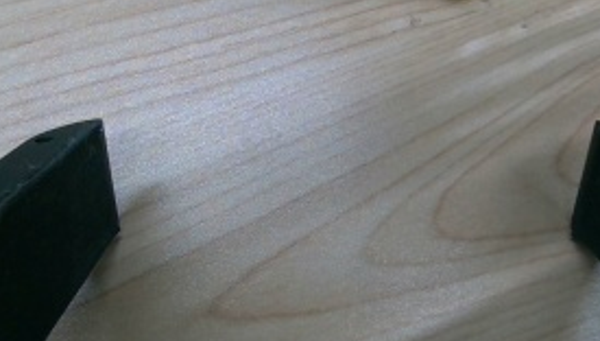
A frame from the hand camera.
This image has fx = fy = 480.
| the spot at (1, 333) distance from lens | 64 mm |
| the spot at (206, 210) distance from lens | 134 mm |
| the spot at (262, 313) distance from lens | 126 mm |
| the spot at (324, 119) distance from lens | 143 mm |
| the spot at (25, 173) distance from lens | 71 mm |
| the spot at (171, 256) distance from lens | 130 mm |
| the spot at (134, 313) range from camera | 125 mm |
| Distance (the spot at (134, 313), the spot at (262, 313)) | 33 mm |
